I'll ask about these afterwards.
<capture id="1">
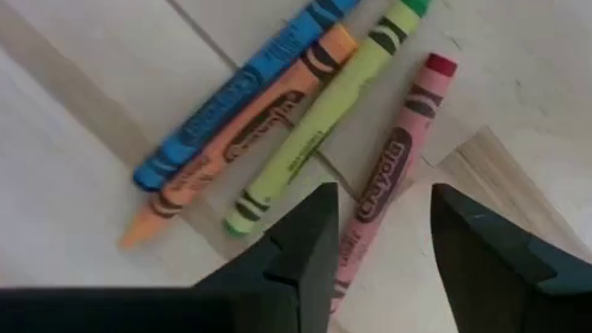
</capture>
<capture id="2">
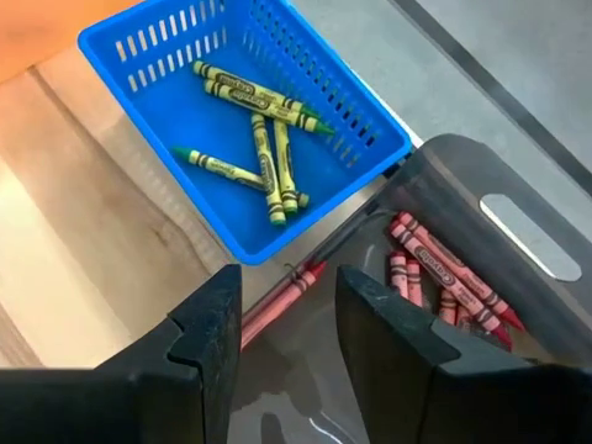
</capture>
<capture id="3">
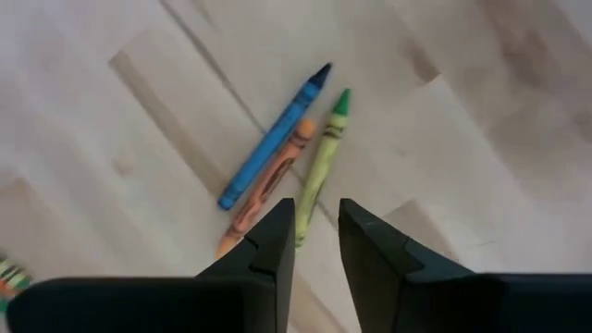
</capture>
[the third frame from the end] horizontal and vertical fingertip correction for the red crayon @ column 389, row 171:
left by 0.1 cm, up by 0.6 cm
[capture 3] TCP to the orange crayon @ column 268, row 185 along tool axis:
4.8 cm
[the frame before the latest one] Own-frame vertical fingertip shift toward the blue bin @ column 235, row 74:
up
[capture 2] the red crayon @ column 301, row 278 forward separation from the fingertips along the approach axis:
10.7 cm
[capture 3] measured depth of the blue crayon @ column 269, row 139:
15.4 cm
